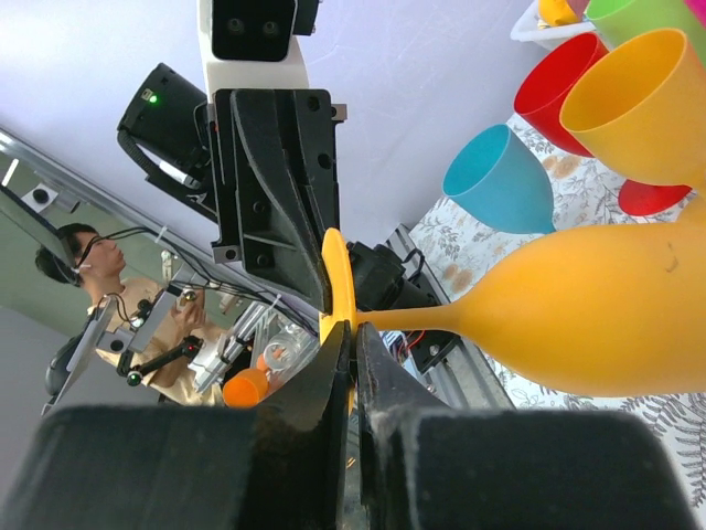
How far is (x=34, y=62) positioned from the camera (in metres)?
0.700

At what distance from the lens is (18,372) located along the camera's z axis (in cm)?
211.2

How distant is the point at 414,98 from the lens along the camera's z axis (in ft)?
2.593

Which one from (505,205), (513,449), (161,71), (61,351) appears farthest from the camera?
(61,351)

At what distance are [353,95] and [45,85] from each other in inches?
20.44

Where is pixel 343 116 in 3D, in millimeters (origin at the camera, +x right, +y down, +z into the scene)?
(-8, -91, 255)

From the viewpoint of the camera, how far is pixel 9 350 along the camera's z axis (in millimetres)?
2163

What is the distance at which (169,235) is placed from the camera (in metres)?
0.826

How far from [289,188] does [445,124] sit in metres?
0.674

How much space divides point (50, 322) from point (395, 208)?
2.451 metres

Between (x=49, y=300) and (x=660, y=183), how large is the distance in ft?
9.371

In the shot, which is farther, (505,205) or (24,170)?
(24,170)

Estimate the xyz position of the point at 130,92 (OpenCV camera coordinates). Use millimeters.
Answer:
(-387, -304, 732)

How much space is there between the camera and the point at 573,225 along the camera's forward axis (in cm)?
49.2

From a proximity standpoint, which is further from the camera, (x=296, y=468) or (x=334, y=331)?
(x=334, y=331)

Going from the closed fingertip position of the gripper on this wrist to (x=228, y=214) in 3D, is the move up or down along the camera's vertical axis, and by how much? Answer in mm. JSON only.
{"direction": "up", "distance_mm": 51}

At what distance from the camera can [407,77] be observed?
0.774 meters

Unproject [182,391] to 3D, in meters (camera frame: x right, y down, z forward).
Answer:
(-0.600, 0.418, 1.480)

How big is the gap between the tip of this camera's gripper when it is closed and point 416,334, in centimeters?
47.0

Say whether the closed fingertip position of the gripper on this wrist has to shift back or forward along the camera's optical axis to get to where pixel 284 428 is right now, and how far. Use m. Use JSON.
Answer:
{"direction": "back", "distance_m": 0.113}

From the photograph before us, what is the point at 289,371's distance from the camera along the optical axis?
0.932 meters

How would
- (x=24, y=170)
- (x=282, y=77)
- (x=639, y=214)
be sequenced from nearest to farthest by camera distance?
1. (x=282, y=77)
2. (x=639, y=214)
3. (x=24, y=170)

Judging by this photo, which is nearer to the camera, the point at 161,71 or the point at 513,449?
the point at 513,449

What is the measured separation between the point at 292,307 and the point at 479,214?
0.609 meters

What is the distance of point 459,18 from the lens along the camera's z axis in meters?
0.741

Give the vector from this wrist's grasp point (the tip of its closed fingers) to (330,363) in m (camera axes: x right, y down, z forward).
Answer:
(-0.005, 0.003, -0.050)

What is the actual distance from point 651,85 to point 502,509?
1.274 feet
